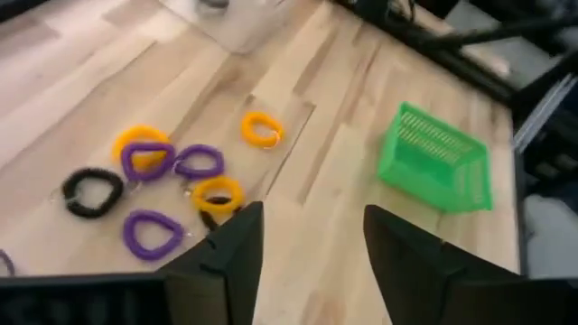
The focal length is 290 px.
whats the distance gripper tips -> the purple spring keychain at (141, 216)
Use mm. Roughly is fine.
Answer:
231 millimetres
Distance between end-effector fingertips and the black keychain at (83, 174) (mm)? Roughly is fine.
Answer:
271 millimetres
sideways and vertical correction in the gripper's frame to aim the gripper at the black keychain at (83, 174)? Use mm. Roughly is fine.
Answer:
211 millimetres to the left and 49 millimetres down
